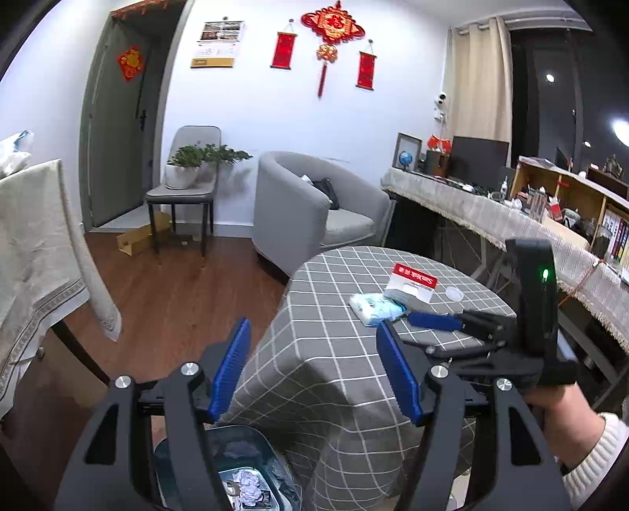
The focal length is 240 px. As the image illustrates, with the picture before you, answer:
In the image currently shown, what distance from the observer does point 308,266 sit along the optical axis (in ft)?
1.439

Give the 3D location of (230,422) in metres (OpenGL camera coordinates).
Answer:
(-0.146, -0.289, -0.343)

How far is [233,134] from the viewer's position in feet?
4.728

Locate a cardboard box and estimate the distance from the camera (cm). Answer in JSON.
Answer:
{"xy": [138, 238], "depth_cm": 132.3}

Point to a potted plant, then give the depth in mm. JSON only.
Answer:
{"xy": [189, 173], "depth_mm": 1189}

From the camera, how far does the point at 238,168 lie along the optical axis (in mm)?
1554

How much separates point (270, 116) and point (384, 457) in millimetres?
1770

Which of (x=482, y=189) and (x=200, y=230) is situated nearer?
(x=482, y=189)

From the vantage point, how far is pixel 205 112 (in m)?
1.318

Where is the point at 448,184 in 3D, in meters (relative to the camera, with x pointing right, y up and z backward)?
(0.797, 0.447, -1.209)

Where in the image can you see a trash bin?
(245, 464)

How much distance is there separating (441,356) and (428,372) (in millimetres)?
84

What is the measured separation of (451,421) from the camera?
0.051 metres

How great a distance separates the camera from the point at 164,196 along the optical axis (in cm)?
110.0

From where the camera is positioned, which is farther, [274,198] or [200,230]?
[200,230]

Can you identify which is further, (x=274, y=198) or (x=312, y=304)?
(x=274, y=198)

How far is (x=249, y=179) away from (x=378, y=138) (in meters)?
1.025

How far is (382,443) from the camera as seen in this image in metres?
0.184

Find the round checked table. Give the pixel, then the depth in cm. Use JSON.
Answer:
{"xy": [334, 354], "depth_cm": 26.1}

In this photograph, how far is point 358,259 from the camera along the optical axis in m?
0.502

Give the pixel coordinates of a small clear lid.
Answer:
[454, 294]

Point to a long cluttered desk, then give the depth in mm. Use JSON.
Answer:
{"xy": [491, 212], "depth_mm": 878}

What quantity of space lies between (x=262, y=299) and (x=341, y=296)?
856 mm
